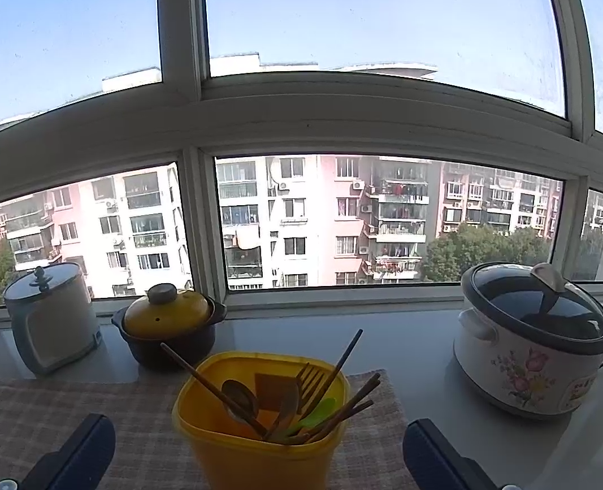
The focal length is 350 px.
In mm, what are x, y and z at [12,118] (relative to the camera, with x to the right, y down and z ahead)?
(-584, -313, 516)

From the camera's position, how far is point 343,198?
686mm

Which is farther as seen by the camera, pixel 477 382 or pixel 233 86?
pixel 233 86

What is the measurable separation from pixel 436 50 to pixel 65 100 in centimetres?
74.0

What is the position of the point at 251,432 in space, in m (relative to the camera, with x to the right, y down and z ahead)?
(-0.050, 0.195, 0.322)

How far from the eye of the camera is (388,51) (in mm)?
605

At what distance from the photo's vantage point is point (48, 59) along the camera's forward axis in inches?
19.36

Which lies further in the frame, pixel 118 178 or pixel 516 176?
pixel 516 176

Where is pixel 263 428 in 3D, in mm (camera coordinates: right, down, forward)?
(-36, 183, 313)

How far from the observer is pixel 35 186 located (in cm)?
57.2

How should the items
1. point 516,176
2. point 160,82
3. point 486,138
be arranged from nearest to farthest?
point 160,82 → point 486,138 → point 516,176

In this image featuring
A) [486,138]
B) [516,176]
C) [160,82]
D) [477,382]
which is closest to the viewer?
[477,382]

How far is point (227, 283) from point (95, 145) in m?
0.390

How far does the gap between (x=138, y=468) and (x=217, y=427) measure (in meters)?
0.132

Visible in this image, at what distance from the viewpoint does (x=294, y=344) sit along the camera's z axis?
58.6 centimetres

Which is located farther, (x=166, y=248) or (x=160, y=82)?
(x=166, y=248)

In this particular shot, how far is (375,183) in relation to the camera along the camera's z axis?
681 millimetres

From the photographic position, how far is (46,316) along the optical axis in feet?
1.505

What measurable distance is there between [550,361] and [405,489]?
0.239 meters

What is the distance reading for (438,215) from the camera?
71.5cm

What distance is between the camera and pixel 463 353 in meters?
0.465

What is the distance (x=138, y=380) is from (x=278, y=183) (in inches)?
17.14

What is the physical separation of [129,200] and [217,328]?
0.318 metres
